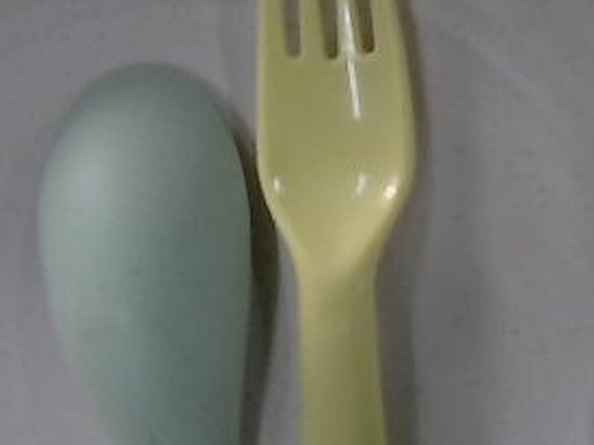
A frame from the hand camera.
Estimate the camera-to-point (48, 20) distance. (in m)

around 0.166 m

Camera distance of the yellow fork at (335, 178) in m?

around 0.159 m

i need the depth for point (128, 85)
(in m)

around 0.166 m

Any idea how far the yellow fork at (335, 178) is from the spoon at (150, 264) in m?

around 0.032 m

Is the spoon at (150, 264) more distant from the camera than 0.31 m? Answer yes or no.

no

